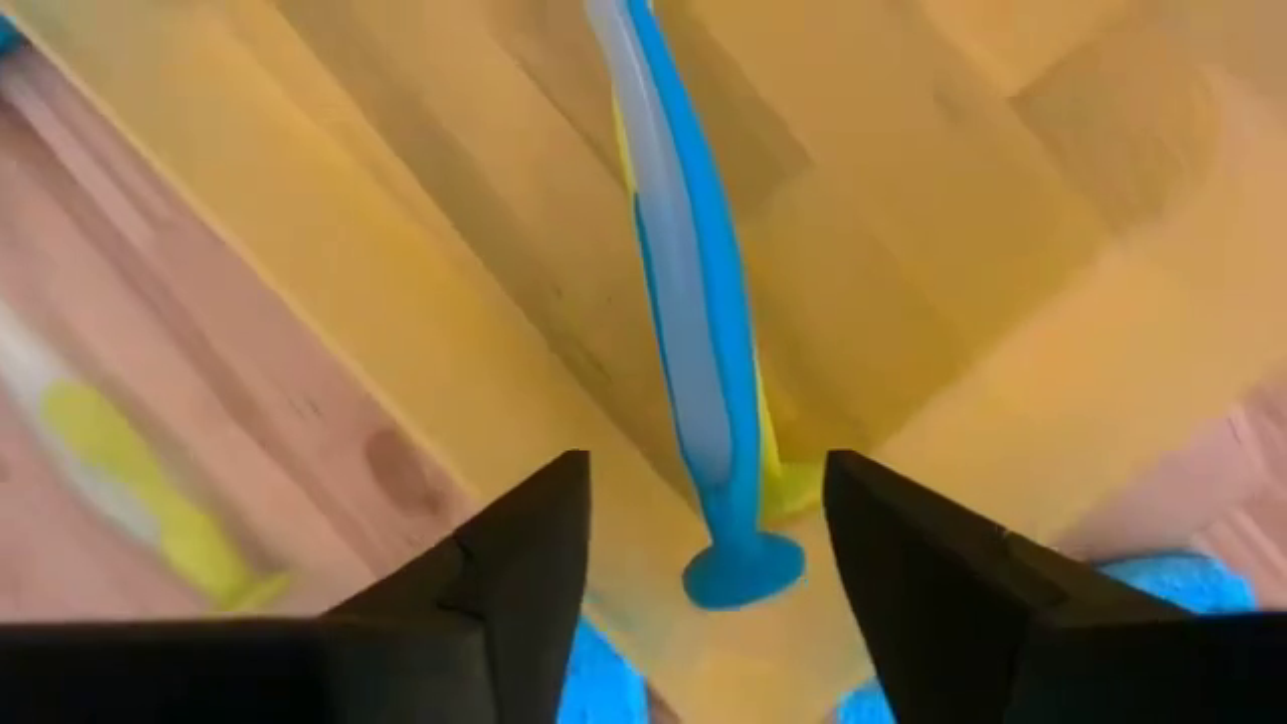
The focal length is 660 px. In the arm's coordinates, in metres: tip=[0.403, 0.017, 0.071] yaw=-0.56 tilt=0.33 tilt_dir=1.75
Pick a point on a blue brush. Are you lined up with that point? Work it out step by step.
Blue brush: at (692, 344)
Going straight down, the gripper lands at: (736, 437)
Error right in the image ~ -0.009 m
Error up in the image ~ 0.019 m
Image right, in the arm's axes = (cos(yaw), sin(yaw)) = (cos(-0.56), sin(-0.56)) = (0.847, -0.531)
Image up, in the arm's axes = (-sin(yaw), cos(yaw)) = (0.531, 0.847)
Move = error right * image right + error up * image up = -0.009 * (0.847, -0.531) + 0.019 * (0.531, 0.847) = (0.002, 0.021) m
New position = tip + move = (0.403, 0.017) + (0.002, 0.021) = (0.405, 0.038) m
Length of the move = sqrt(0.002**2 + 0.021**2) = 0.021 m
Lined up (within 0.02 m)? 0.021 >= 0.02, so no
